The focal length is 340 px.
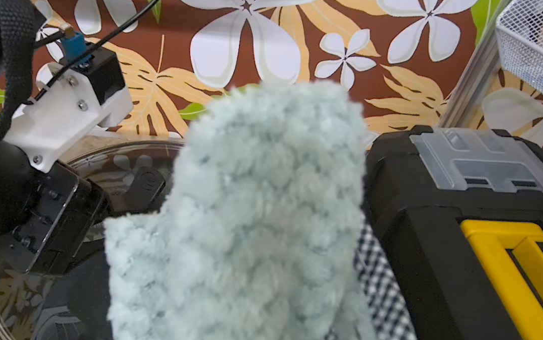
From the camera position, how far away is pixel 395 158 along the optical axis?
1.229ft

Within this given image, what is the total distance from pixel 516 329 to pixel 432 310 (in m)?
0.05

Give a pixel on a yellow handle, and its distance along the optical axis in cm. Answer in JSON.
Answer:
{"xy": [541, 317], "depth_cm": 24.6}

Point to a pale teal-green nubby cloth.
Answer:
[242, 276]

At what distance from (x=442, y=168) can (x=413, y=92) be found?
12.53 inches

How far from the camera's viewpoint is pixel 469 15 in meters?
0.57

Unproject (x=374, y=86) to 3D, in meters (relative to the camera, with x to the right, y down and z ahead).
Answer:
(0.174, -0.130, 0.631)

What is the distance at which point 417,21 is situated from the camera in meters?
0.57

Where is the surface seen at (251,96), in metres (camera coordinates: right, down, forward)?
(-0.004, -0.013, 0.066)

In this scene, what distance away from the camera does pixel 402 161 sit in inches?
14.51

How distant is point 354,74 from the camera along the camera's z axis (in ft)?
2.03

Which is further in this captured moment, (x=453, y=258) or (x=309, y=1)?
(x=309, y=1)

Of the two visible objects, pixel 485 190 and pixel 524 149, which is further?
pixel 524 149

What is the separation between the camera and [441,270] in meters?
0.28

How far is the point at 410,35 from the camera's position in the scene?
0.58m

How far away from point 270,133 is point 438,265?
26.5 cm

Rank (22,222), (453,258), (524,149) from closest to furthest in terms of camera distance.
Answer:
(22,222)
(453,258)
(524,149)

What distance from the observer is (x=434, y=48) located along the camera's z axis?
59.5 cm

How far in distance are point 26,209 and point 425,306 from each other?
30.5 cm
